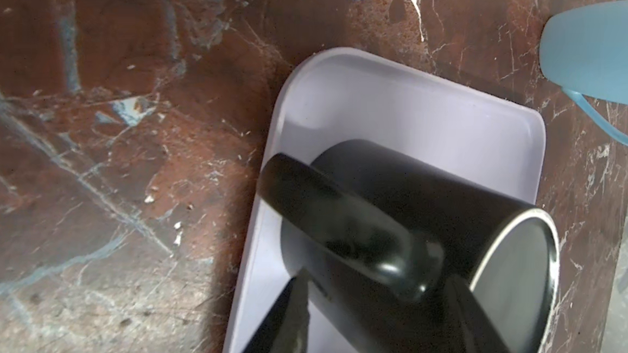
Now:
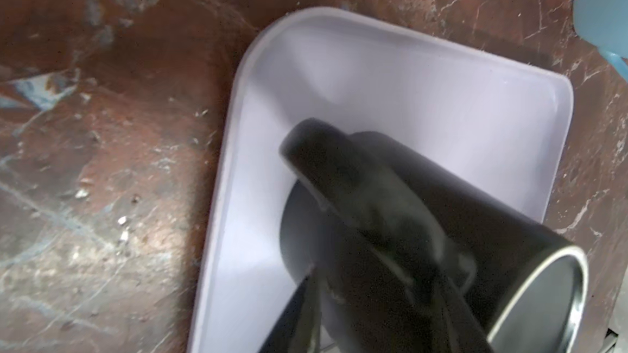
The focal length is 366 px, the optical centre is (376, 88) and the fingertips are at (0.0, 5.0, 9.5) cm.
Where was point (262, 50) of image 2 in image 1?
[296, 82]
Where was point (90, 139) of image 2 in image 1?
[161, 152]
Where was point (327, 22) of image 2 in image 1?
[345, 60]
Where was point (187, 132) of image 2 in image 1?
[233, 149]
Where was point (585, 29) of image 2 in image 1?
[550, 71]
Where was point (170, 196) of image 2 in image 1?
[216, 205]
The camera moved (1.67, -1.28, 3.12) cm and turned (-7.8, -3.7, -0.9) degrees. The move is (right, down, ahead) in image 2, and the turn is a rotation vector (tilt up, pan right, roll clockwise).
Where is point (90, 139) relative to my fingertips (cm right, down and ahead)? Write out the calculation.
Match in image 1: (161, 152)
Lens distortion: small
Corrected for the turn = (161, 152) rotated by (7.8, 3.7, 0.9) degrees = (194, 97)
Disparity in x = 194 - 90 = 104 px
Pixels from centre = 194 - 376 = -182 px
Depth = (focal length * move right - pixels from centre * move ahead) / disparity = (366 * 1.67 - (-182) * 3.12) / 104 = (611.22 - (-567.84)) / 104 = 1179.06 / 104 = 11.3 cm
Right of the camera = (x - centre x) * depth / focal length = (90 - 376) * 11.3 / 366 = -8.8 cm
Down from the camera = (y - centre y) * depth / focal length = (139 - 88) * 11.3 / 366 = 1.6 cm
From the fingertips = (right, down, depth) - fingertips = (-8.8, 1.6, 11.3) - (0.0, 5.0, 9.5) = (-8.8, -3.4, 1.8) cm
Between the fingers? no
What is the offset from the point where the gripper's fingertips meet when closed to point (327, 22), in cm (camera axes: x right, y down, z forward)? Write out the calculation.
Match in image 1: (345, 60)
Lens distortion: small
Corrected for the turn = (345, 60) rotated by (7.8, 3.7, 0.9) degrees = (369, 9)
Disparity in x = 369 - 327 = 42 px
Pixels from centre = 369 - 376 = -7 px
Depth = (focal length * move right - pixels from centre * move ahead) / disparity = (366 * 1.67 - (-7) * 3.12) / 42 = (611.22 - (-21.84)) / 42 = 633.06 / 42 = 15.1 cm
Right of the camera ≈ -2.0 cm
Down from the camera ≈ -2.5 cm
From the fingertips = (right, down, depth) - fingertips = (-2.0, -2.5, 15.1) - (0.0, 5.0, 9.5) = (-2.0, -7.5, 5.6) cm
Between the fingers? no
